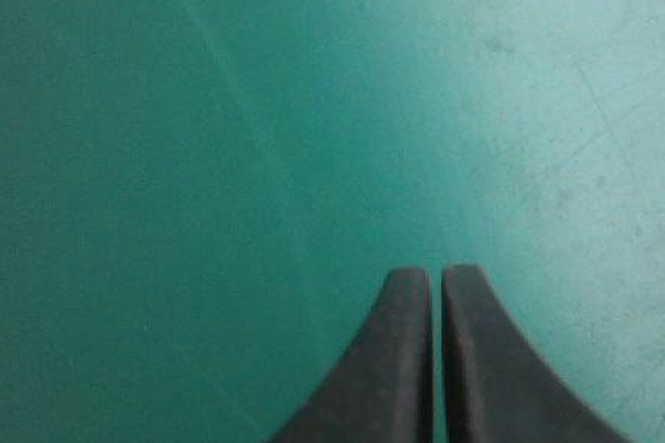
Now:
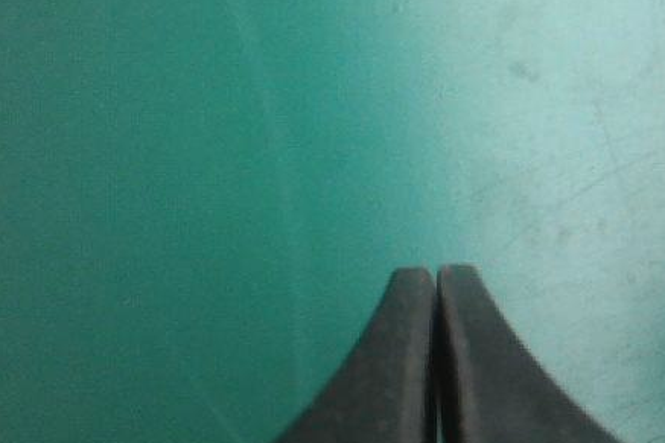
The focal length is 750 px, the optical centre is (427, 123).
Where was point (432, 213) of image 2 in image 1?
[429, 199]
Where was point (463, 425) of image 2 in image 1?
on the gripper
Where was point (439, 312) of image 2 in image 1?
on the gripper
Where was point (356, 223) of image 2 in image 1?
[354, 220]
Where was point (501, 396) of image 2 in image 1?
on the gripper
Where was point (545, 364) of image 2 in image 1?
[565, 331]
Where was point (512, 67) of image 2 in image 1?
[487, 42]
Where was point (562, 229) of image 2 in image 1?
[561, 193]
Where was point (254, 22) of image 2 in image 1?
[225, 39]
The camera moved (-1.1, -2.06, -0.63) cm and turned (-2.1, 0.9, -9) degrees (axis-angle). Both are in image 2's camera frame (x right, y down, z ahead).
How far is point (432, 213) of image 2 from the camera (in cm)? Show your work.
Match in image 1: (429, 199)
Lens distortion: small
Corrected for the turn = (429, 199) rotated by (2.1, -0.9, 9) degrees = (408, 170)
Disparity in y = 170 − 213 = -43 px
Pixels from centre = 170 − 123 = 47 px
Depth = (focal length × move down − pixels from centre × move ahead) / disparity = (750 × (-2.06) − 47 × (-0.63)) / (-43) = (-1545 − (-29.61)) / (-43) = -1515.39 / (-43) = 35.2 cm
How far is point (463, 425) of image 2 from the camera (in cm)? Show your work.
Match in image 1: it moves with the camera, so can't triangulate
Estimated depth ≈ 7.6 cm
